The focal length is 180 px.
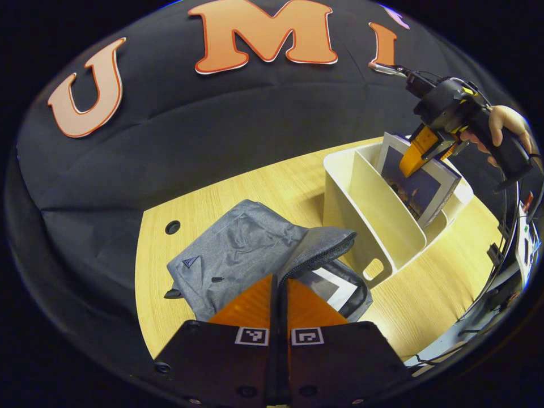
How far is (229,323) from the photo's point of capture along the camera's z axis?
7.4cm

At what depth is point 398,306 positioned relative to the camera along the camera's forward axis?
24.2 cm

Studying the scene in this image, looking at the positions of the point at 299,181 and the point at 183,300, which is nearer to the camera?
the point at 183,300

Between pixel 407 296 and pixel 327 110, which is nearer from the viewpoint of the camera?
pixel 407 296

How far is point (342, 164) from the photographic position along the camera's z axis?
0.359 meters

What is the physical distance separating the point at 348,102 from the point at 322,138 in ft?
0.616

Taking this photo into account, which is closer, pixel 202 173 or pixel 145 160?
pixel 145 160

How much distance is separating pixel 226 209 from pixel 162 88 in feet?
1.399

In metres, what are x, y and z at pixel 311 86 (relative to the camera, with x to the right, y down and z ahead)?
(0.112, -0.386, 0.413)

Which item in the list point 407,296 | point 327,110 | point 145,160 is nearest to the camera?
point 407,296

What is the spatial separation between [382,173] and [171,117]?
52.4 cm

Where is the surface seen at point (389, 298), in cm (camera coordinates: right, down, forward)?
(23.9, 21.8, 26.1)

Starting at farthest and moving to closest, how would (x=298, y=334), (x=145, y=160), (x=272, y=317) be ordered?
(x=145, y=160), (x=272, y=317), (x=298, y=334)

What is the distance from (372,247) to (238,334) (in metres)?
0.242

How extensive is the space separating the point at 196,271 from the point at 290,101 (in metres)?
0.558

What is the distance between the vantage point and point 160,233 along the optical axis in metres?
0.503

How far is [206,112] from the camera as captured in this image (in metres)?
0.384

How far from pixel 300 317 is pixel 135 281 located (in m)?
0.560

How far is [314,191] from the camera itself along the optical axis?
524 millimetres

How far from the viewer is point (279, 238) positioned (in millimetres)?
379

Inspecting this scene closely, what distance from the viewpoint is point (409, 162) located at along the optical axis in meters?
0.236

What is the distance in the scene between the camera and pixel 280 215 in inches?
17.95

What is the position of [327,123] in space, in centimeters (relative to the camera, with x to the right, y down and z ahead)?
(19.1, -32.1, 55.3)
